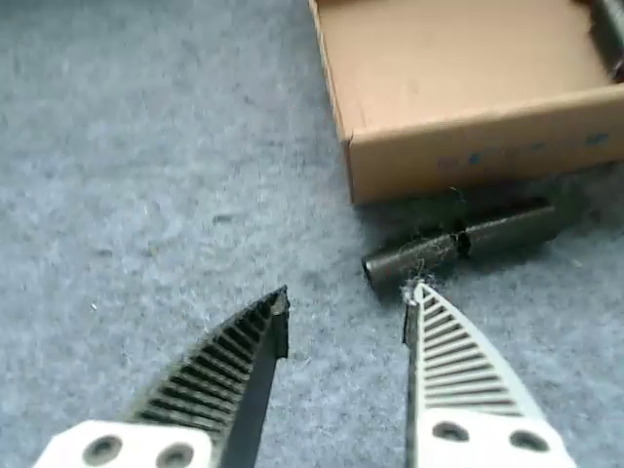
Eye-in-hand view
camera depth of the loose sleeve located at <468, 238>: 16 cm.
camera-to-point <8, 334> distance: 20 cm.
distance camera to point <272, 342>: 12 cm.
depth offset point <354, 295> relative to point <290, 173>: -3 cm.
